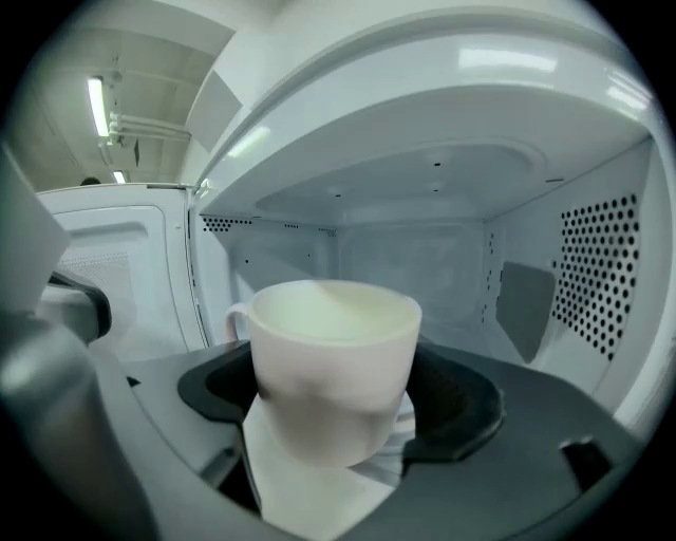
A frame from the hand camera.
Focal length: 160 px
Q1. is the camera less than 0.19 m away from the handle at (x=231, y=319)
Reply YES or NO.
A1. YES

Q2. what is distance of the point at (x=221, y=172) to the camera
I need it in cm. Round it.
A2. Maybe 9 cm.

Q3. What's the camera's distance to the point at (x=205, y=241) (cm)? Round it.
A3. 14 cm or so.

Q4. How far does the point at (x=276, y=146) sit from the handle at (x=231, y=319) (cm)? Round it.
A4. Around 9 cm, point to point.

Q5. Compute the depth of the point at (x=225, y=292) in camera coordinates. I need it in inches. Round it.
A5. I'd say 6 in.

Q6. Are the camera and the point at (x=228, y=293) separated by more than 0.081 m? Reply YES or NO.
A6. YES

